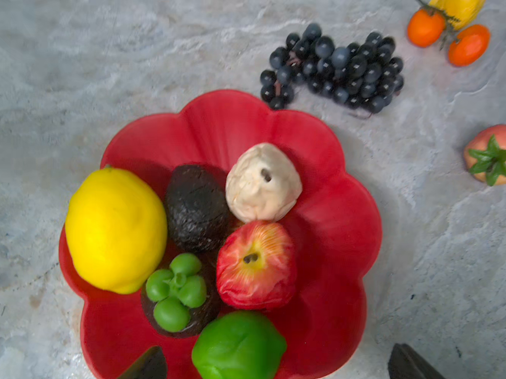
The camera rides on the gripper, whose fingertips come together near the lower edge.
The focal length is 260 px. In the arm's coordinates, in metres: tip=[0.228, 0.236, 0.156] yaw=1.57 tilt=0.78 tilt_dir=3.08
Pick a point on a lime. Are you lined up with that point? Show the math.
Lime: pixel (238, 351)
Going straight down, the gripper lands at: (267, 333)
Error right in the image ~ -0.019 m
Error up in the image ~ -0.010 m
Image right, in the arm's axes = (cos(yaw), sin(yaw)) = (cos(1.57), sin(1.57)) = (0.001, 1.000)
Image up, in the arm's axes = (-sin(yaw), cos(yaw)) = (-1.000, 0.001)
Move = error right * image right + error up * image up = -0.019 * (0.001, 1.000) + (-0.010) * (-1.000, 0.001) = (0.010, -0.019) m
New position = tip + move = (0.228, 0.236) + (0.010, -0.019) = (0.238, 0.217) m
Length of the move = sqrt(0.010**2 + (-0.019)**2) = 0.021 m
Lined up (within 0.02 m)? 0.021 >= 0.02, so no
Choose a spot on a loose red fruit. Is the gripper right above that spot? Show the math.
Loose red fruit: pixel (500, 153)
Going straight down, the gripper lands at: (267, 333)
Error right in the image ~ 0.228 m
Error up in the image ~ 0.152 m
Image right, in the arm's axes = (cos(yaw), sin(yaw)) = (cos(1.57), sin(1.57)) = (0.001, 1.000)
Image up, in the arm's axes = (-sin(yaw), cos(yaw)) = (-1.000, 0.001)
Move = error right * image right + error up * image up = 0.228 * (0.001, 1.000) + 0.152 * (-1.000, 0.001) = (-0.152, 0.228) m
New position = tip + move = (0.228, 0.236) + (-0.152, 0.228) = (0.076, 0.464) m
Length of the move = sqrt((-0.152)**2 + 0.228**2) = 0.274 m
Lined up (within 0.02 m)? 0.274 >= 0.02, so no
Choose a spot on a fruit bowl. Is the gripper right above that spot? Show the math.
Fruit bowl: pixel (336, 224)
Going straight down, the gripper lands at: (267, 333)
Error right in the image ~ 0.066 m
Error up in the image ~ 0.086 m
Image right, in the arm's axes = (cos(yaw), sin(yaw)) = (cos(1.57), sin(1.57)) = (0.001, 1.000)
Image up, in the arm's axes = (-sin(yaw), cos(yaw)) = (-1.000, 0.001)
Move = error right * image right + error up * image up = 0.066 * (0.001, 1.000) + 0.086 * (-1.000, 0.001) = (-0.086, 0.066) m
New position = tip + move = (0.228, 0.236) + (-0.086, 0.066) = (0.142, 0.302) m
Length of the move = sqrt((-0.086)**2 + 0.066**2) = 0.108 m
Lined up (within 0.02 m)? 0.108 >= 0.02, so no
